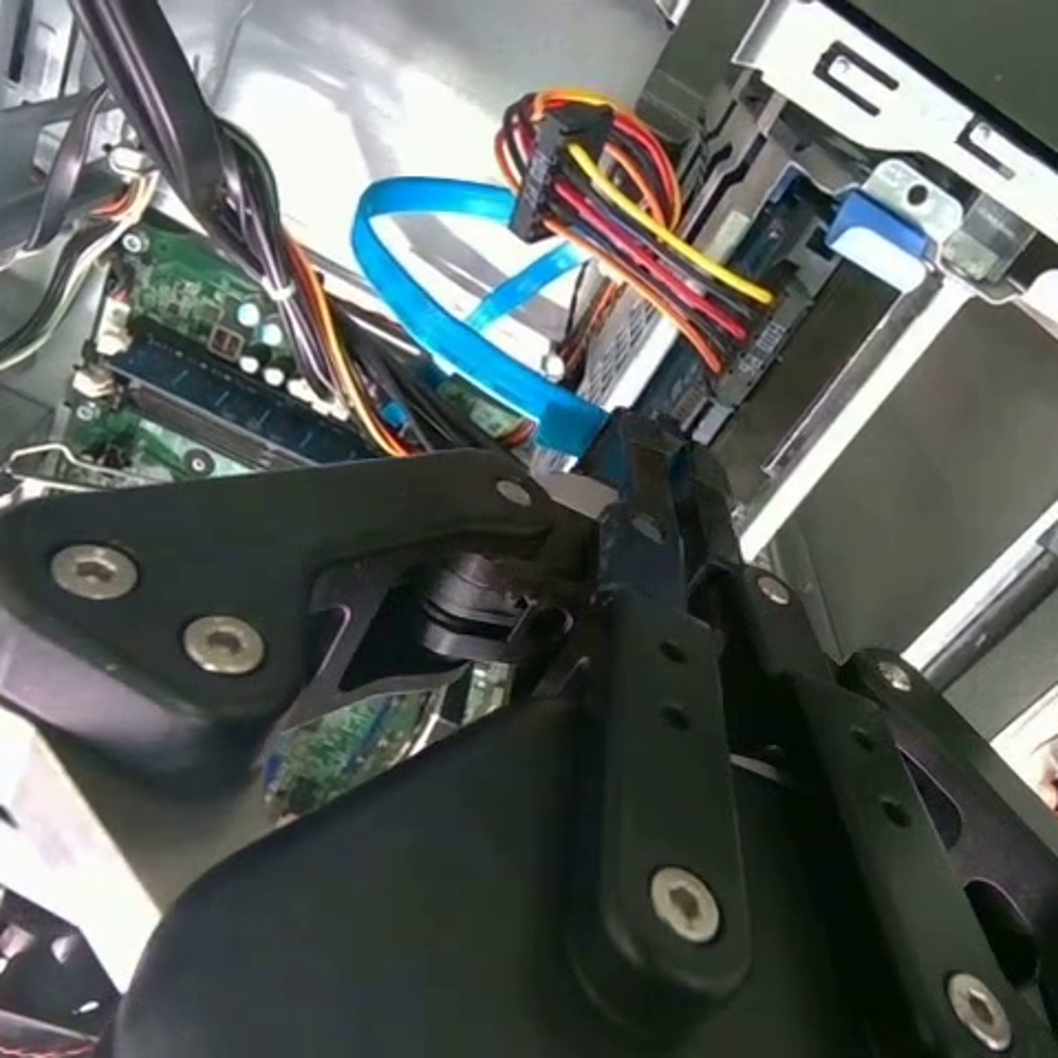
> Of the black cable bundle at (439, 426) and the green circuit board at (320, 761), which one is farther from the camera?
green circuit board
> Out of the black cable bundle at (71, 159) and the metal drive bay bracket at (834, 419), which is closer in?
metal drive bay bracket
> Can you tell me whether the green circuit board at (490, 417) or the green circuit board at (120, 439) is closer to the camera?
green circuit board at (490, 417)
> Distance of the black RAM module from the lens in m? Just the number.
0.30
